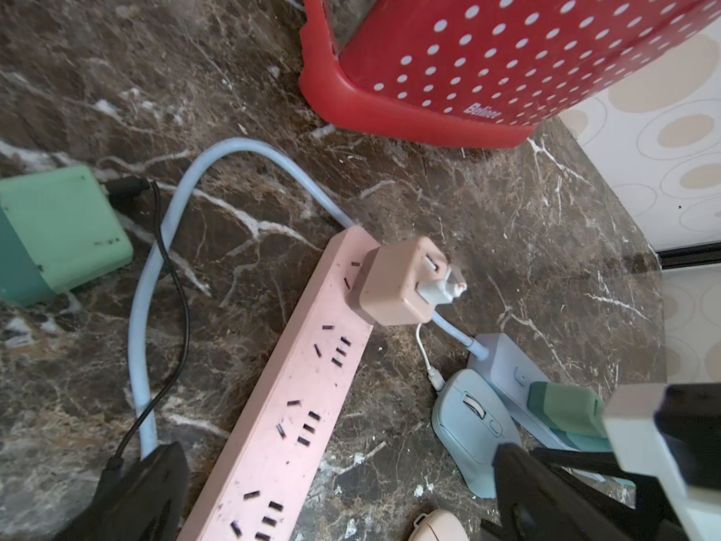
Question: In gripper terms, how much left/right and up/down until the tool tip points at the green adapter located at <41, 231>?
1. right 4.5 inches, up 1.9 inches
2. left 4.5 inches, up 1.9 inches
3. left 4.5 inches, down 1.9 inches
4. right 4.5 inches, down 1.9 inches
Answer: 2

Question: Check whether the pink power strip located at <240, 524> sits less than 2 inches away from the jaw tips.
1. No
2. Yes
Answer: 1

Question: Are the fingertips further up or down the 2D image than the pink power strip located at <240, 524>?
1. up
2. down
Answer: 1

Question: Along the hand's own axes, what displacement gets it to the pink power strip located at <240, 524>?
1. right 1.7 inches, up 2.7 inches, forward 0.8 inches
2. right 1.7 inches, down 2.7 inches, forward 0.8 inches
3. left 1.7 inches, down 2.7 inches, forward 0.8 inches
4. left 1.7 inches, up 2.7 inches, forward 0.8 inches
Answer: 3

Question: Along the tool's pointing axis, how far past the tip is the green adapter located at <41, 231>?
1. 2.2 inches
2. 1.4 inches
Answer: 1

